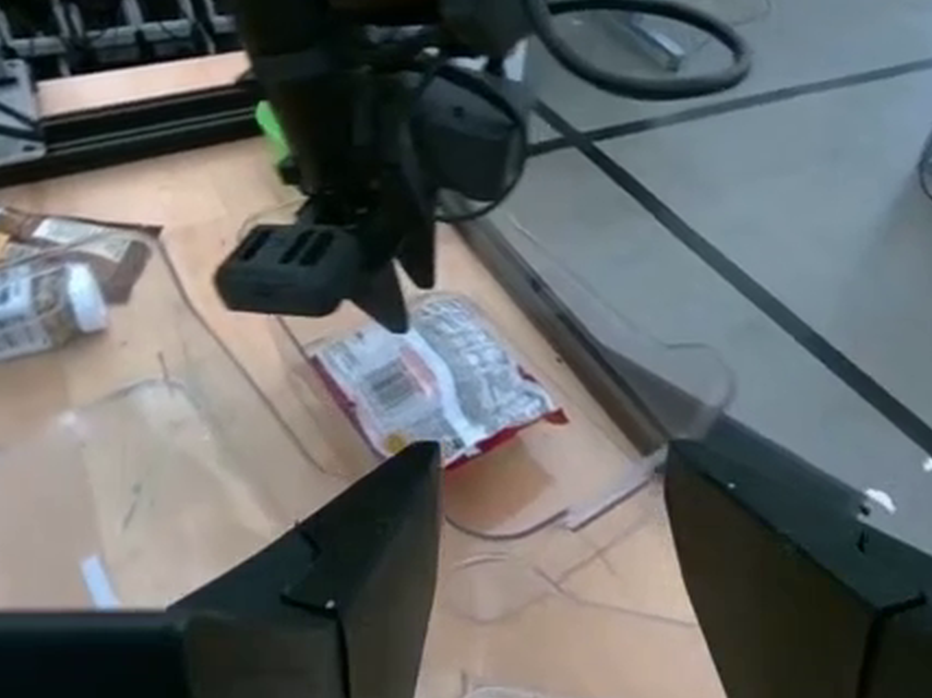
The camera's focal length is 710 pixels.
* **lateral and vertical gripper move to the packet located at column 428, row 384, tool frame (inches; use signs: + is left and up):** [+1.6, -4.1]
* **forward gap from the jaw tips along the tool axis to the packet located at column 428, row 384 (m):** 0.269
